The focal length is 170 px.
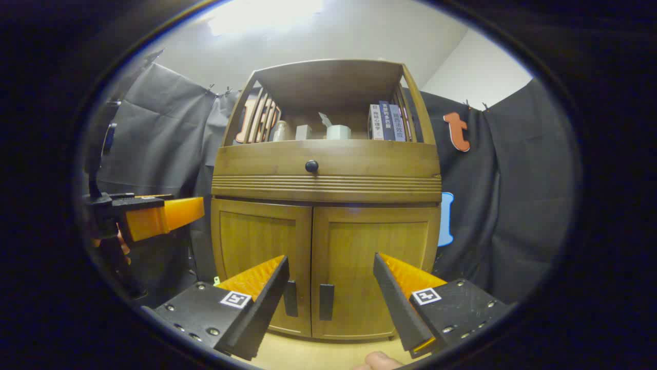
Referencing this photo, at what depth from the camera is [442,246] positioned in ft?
2.364

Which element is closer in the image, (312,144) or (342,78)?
(312,144)

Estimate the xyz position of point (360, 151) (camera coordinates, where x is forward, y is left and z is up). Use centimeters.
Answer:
(32.4, -6.2, 8.7)

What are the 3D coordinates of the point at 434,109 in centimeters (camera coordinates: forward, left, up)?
(82.6, -70.9, 61.0)

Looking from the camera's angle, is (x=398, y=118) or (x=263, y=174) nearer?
(x=263, y=174)

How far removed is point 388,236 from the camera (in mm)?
290

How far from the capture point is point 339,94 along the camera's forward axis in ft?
2.231

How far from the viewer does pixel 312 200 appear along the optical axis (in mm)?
308

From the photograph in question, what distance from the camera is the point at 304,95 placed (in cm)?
69.5

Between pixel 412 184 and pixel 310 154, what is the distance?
0.219 meters

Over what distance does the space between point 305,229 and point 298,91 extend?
72.8cm

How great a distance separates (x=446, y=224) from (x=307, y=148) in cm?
85.7

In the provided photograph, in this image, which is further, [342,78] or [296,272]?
[342,78]

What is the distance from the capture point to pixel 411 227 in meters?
0.288

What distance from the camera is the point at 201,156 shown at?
619 mm

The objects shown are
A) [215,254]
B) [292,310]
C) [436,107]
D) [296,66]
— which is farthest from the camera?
[436,107]

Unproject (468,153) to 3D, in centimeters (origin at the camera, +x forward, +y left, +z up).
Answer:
(73.5, -86.5, 25.1)

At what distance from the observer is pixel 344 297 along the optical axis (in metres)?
0.282

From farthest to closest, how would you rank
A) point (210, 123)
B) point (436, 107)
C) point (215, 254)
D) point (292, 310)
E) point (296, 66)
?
point (436, 107), point (210, 123), point (296, 66), point (215, 254), point (292, 310)

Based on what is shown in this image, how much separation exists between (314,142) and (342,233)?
21.8cm

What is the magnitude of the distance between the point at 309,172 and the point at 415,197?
0.217 m

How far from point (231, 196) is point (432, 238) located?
44.8 cm

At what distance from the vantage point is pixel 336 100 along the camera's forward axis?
0.731 m
